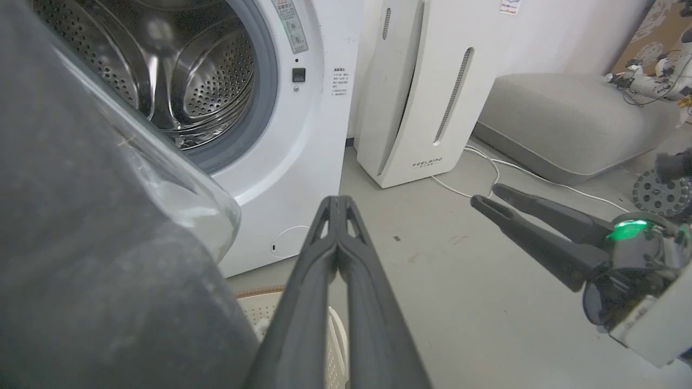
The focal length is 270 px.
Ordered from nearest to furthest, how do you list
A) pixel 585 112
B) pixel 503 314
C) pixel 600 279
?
pixel 600 279
pixel 503 314
pixel 585 112

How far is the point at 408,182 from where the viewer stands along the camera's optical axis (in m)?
1.04

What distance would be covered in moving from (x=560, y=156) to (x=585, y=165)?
3.56 inches

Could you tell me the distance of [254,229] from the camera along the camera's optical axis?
1.881 ft

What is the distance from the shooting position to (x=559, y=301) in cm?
69.6

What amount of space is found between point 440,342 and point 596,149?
39.42 inches

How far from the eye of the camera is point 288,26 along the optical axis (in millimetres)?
374

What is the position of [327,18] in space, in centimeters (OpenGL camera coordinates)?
(-2.1, 24.7, -37.4)

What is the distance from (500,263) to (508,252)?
69 millimetres

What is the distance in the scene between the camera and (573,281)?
0.497 feet

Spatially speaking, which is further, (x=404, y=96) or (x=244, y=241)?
(x=404, y=96)

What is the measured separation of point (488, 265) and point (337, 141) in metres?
0.60

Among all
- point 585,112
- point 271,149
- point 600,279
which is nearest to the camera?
point 600,279

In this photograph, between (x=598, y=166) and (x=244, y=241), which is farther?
(x=598, y=166)

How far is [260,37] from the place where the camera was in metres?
0.37

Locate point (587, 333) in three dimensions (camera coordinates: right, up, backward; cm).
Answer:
(63.0, -37.1, -63.3)

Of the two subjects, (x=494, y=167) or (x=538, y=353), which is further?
(x=494, y=167)

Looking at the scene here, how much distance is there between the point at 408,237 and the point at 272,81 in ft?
2.00

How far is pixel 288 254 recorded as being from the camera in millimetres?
682

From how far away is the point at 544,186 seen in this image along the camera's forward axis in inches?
44.30

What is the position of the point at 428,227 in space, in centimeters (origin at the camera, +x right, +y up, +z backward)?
(28.5, -12.9, -86.9)

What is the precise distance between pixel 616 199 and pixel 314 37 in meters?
1.48

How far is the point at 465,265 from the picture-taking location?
76.2 centimetres
